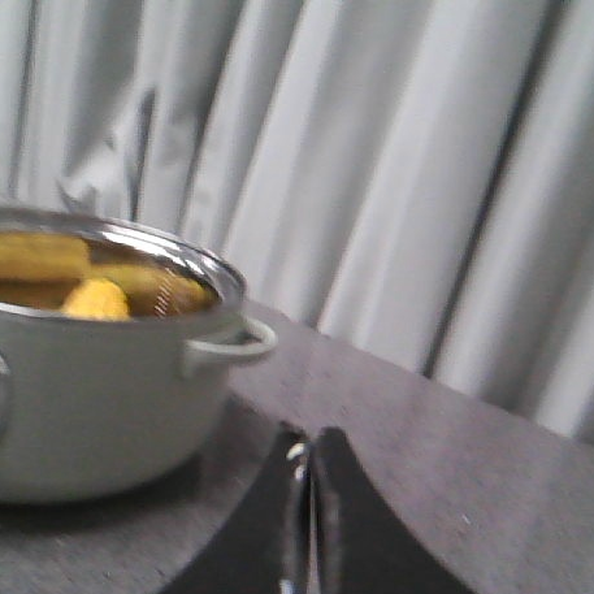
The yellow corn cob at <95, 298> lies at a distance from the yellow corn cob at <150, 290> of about 2.5 in.
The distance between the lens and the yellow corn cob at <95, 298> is 18.8 in.
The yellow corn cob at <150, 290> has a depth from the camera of 21.1 in.
